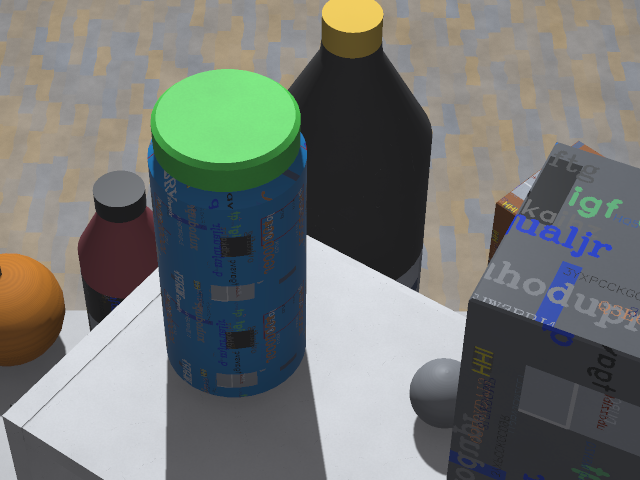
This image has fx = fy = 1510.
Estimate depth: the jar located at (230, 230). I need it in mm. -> approx. 575 millimeters
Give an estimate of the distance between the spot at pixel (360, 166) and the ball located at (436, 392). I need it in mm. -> approx. 168 millimeters
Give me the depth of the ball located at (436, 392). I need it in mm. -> approx. 628 millimeters
